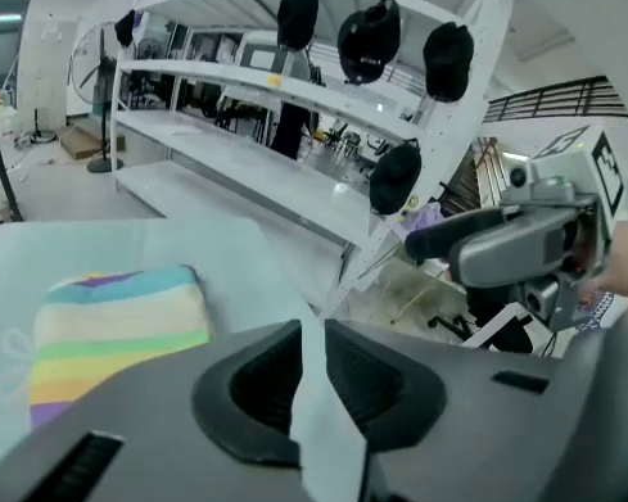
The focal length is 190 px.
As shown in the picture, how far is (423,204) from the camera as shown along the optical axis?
35.66 inches

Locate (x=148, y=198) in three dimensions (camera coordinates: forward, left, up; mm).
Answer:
(1036, 1130, 333)

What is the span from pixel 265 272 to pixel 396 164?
46.4cm

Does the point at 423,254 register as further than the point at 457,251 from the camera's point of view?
Yes

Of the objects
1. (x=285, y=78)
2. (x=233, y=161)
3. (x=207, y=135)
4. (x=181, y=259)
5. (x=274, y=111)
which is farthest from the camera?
(x=274, y=111)

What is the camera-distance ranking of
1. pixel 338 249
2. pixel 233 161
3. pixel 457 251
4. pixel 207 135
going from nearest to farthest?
pixel 457 251 → pixel 233 161 → pixel 207 135 → pixel 338 249

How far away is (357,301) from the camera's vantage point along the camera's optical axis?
131.7 centimetres

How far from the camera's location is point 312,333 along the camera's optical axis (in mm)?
291

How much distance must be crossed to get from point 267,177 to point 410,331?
133.5cm

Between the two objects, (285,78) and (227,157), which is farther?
(227,157)

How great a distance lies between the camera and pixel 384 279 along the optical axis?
58.84 inches

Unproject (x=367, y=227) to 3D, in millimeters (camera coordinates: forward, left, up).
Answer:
(823, -236, 99)

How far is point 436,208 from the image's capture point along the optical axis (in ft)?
2.69

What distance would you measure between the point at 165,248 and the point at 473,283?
406mm

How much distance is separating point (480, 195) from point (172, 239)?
4.95 m

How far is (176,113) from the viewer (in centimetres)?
117.6

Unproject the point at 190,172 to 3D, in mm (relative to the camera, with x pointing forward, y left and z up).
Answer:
(1473, 1119, 690)

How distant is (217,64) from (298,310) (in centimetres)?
94.1

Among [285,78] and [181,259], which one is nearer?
[181,259]

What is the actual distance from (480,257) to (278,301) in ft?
0.93

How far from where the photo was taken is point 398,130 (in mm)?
508

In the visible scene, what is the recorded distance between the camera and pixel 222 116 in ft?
5.37

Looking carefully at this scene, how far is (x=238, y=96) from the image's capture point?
158.2cm
